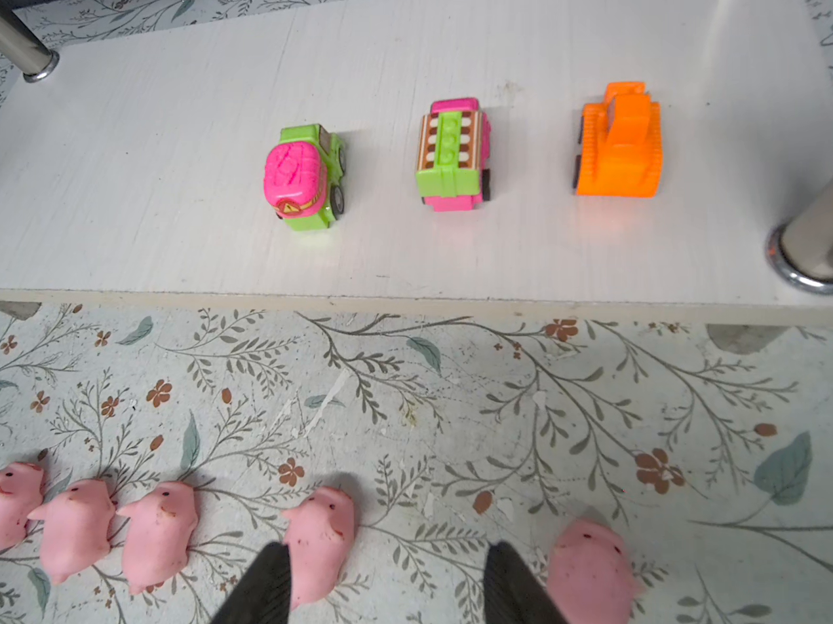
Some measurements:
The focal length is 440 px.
Measured at the fingertips, my distance to the orange car near column 622, row 156 is 6.1 inches.
The pink-and-green car near column 303, row 172 has a depth from the camera of 7.3 inches.
Aligning the fingers with the pink-and-green car near column 303, row 172, as seen in the wrist camera, takes a vertical move of 2.1 inches up.
Compared with the jaws, the pink-and-green car near column 303, row 172 is off to the left.
